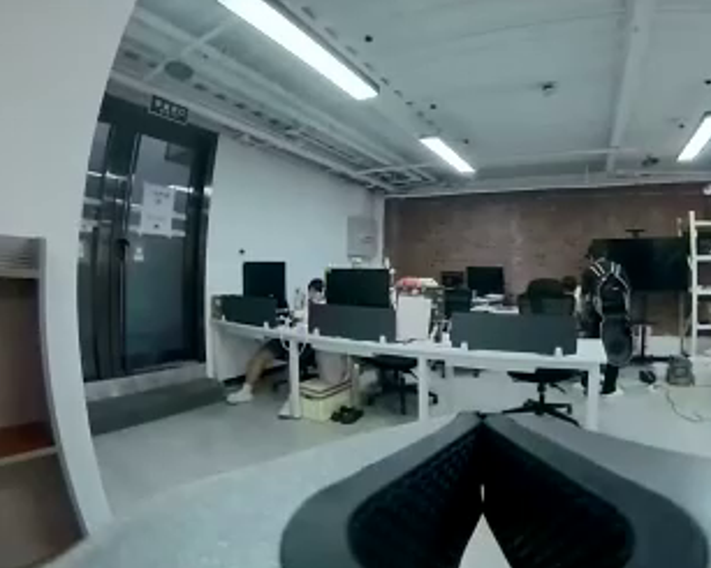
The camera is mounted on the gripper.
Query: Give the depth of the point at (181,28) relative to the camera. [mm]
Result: Approx. 2086 millimeters
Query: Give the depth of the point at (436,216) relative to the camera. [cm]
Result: Approx. 512.7 centimeters
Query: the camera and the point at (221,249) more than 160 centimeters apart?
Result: Yes
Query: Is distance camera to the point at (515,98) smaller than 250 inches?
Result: Yes
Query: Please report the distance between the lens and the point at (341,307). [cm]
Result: Approx. 275.3 centimeters
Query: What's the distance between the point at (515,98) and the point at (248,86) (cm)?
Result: Approx. 233.7 centimeters
